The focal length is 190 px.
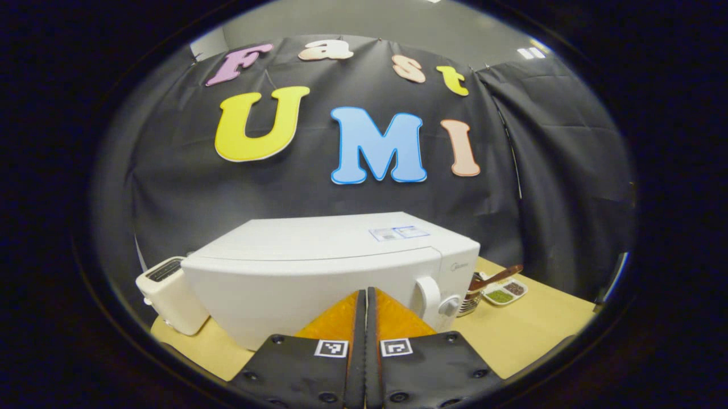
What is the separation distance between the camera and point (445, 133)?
681mm

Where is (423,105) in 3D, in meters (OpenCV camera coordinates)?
(0.265, -0.514, 0.660)

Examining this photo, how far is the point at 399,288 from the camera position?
0.198 m

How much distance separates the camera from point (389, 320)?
0.094 metres

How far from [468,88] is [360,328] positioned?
135.2cm

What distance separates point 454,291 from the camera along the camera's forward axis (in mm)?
234

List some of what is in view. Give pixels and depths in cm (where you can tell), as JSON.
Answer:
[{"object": "small metal basket", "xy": [471, 296], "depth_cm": 32.7}, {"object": "desk", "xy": [529, 329]}, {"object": "round knob", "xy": [451, 305], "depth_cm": 23.1}, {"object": "microwave", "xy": [318, 267], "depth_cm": 17.8}, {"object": "white toaster", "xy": [169, 295]}, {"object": "white divided dish", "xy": [505, 291], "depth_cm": 37.8}]

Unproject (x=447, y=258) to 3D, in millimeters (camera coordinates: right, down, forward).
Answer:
(110, 76, 212)

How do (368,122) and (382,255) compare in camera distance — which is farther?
(368,122)

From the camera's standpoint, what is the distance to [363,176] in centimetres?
59.0

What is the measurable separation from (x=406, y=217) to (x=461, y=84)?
109.3 centimetres

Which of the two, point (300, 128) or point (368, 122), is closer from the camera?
point (300, 128)

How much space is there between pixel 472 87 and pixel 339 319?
1.411 metres

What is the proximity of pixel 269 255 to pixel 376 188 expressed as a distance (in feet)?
1.490

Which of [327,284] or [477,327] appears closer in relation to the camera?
[327,284]

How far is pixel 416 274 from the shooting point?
20.1 cm

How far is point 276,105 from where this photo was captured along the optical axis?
48.7 centimetres

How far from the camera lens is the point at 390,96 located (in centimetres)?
61.4
